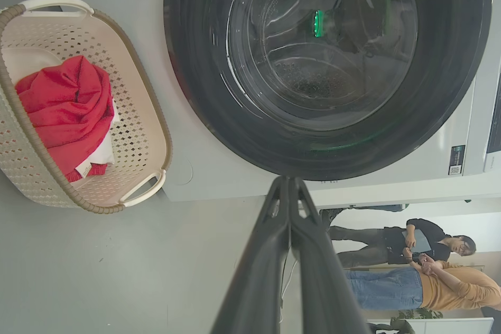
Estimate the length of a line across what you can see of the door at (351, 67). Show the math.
Real span ≈ 44.5 cm
Opposite edges: (173, 67), (478, 67)
Apparent span = 478 - 173 = 305 px
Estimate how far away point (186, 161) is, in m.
0.55
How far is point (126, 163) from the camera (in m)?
0.44
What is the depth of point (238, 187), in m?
0.57
